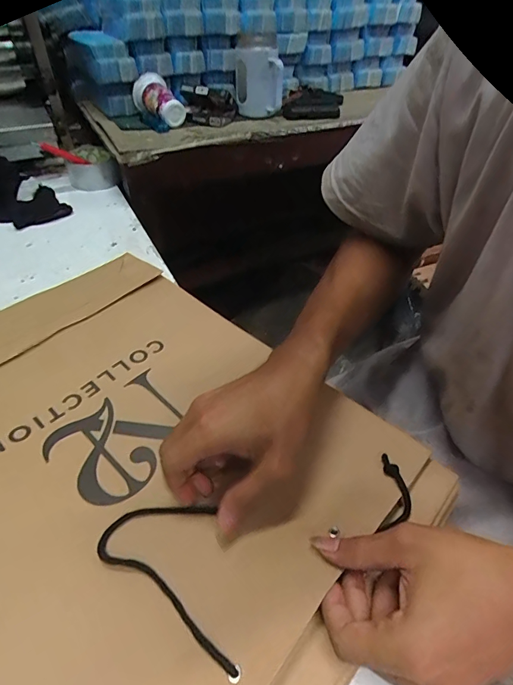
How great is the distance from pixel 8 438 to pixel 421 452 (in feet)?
1.155

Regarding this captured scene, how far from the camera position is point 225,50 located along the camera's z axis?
2.626ft

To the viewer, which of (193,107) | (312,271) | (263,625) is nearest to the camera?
(263,625)

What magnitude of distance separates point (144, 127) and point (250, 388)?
624 millimetres

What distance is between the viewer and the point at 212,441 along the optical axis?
0.274m

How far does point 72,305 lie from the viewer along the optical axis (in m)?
0.454

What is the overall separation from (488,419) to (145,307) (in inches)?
14.68

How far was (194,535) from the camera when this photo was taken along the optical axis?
0.982 feet

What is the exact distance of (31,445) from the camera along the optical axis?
346mm

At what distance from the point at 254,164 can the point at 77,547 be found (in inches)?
27.08

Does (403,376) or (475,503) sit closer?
(475,503)

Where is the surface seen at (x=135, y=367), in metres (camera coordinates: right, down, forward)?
(-0.121, 0.025, 0.408)

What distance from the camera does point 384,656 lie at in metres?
0.207

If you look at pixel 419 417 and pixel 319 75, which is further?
pixel 319 75

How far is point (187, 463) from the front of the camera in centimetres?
28.4

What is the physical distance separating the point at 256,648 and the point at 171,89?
883 millimetres

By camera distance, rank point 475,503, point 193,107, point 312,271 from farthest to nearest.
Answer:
point 312,271 → point 193,107 → point 475,503

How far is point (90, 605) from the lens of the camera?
0.263 meters

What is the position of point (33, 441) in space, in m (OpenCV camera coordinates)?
(-0.191, 0.085, 0.349)

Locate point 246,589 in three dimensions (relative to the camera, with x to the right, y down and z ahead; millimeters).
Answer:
(-7, 165, 273)

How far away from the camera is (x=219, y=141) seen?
2.275 ft

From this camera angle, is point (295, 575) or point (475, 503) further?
point (475, 503)

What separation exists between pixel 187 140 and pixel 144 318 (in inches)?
14.18
